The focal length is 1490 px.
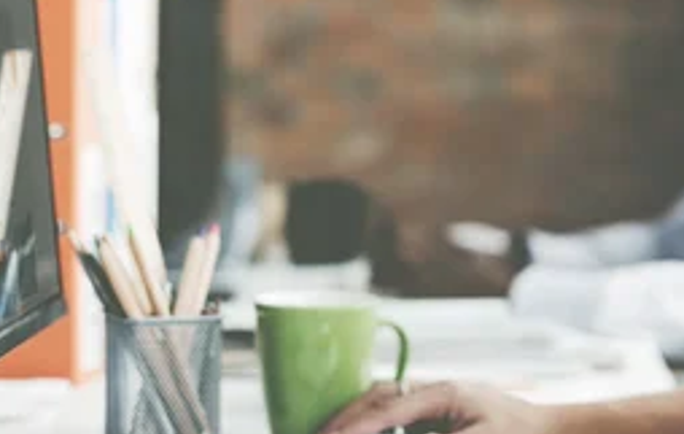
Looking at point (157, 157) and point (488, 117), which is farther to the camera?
point (488, 117)

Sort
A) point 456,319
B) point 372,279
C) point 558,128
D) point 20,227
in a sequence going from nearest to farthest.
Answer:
point 20,227
point 456,319
point 372,279
point 558,128

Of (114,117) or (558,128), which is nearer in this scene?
(114,117)

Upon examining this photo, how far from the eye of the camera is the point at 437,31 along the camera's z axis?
3643mm

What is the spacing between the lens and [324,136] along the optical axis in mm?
3699

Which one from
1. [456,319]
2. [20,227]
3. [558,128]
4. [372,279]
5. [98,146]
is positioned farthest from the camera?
[558,128]

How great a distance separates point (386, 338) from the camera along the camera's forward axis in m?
1.72

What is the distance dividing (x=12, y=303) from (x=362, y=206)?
4.68 feet

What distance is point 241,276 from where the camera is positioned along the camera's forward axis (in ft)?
7.57

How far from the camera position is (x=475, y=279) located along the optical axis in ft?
8.26

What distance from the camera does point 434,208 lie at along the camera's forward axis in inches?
145

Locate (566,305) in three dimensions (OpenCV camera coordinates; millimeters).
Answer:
(301, 120, 1998)

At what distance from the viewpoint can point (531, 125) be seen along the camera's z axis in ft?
11.9

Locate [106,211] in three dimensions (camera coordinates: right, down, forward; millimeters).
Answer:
(-243, -7, 1587)

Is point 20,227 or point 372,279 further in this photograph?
point 372,279

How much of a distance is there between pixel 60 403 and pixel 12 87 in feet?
1.21

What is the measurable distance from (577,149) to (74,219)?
2289 millimetres

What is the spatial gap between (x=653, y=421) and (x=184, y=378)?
396 mm

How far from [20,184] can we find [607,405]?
51 cm

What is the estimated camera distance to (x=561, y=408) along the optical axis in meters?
1.25

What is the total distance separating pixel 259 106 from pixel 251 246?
3.16ft

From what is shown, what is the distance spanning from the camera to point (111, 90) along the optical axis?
4.21 ft

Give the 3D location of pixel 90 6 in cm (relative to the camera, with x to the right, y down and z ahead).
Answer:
(-25, -21, 150)
